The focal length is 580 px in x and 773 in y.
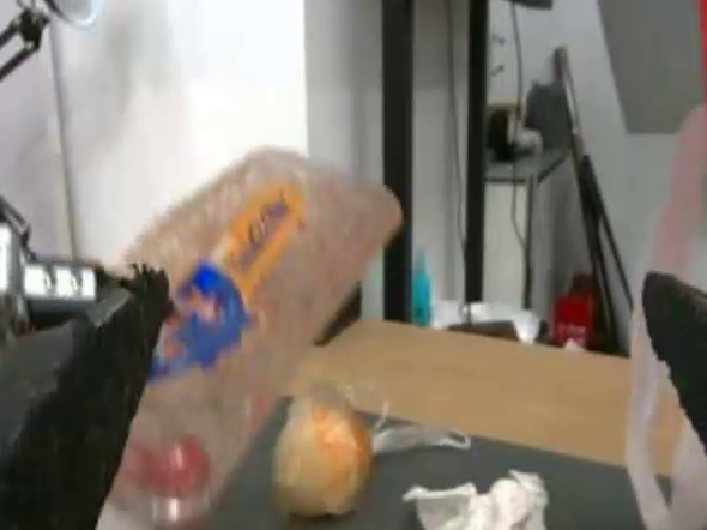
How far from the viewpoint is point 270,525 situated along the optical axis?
1.486 feet

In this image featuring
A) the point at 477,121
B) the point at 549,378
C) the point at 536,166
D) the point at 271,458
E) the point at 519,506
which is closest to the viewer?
the point at 519,506

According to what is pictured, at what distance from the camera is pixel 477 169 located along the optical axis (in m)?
1.455

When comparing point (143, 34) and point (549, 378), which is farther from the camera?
point (143, 34)

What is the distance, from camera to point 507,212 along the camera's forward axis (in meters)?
1.827

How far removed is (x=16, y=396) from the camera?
0.084 m

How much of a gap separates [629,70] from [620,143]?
0.970m

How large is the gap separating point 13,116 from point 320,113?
63.3cm

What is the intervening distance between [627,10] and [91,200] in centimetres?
139.8

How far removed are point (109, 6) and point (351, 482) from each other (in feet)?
2.677

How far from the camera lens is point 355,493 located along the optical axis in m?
0.465

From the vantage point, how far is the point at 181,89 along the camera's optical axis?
0.957 m

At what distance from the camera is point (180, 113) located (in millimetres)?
968

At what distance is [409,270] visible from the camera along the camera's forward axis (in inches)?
40.12

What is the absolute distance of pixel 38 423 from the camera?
81 mm

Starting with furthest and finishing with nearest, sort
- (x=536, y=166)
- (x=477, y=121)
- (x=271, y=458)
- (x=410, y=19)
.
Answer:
(x=536, y=166) > (x=477, y=121) > (x=410, y=19) > (x=271, y=458)

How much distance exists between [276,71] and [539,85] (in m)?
1.980

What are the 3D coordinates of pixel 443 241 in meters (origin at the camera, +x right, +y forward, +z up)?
(0.225, 1.447, 0.044)

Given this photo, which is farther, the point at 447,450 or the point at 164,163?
the point at 164,163

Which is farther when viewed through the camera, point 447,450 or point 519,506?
point 447,450

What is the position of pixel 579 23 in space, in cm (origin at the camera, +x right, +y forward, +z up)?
(100.5, 258.0, 80.6)

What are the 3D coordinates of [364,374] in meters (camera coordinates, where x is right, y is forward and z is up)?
(0.014, 0.698, -0.099)

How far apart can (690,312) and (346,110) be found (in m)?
0.885
